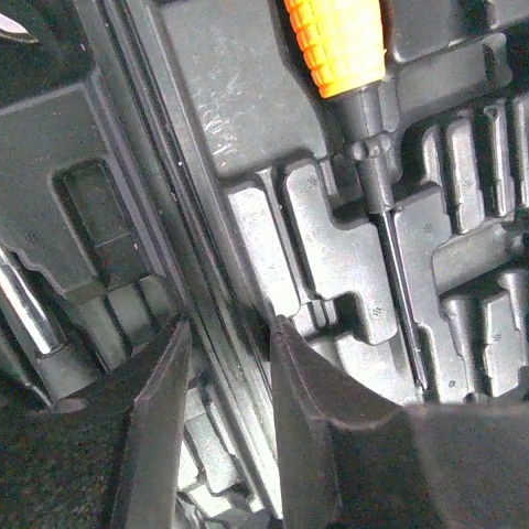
Which of the small orange-and-black screwdriver at x=338, y=32 or the hammer at x=66, y=368 could be slid left, as the camera sees it, without getting any closer to the other? the hammer
Cutting away the image from the top down, is the small orange-and-black screwdriver at x=338, y=32 gone before the hammer at x=66, y=368? yes
Scanning upward from the bottom edge of the image, which of the hammer at x=66, y=368 or the small orange-and-black screwdriver at x=338, y=32 do you hit first? the hammer
If the image is given a quarter turn clockwise, would the hammer at x=66, y=368 end up above or below the small orange-and-black screwdriver at x=338, y=32? above
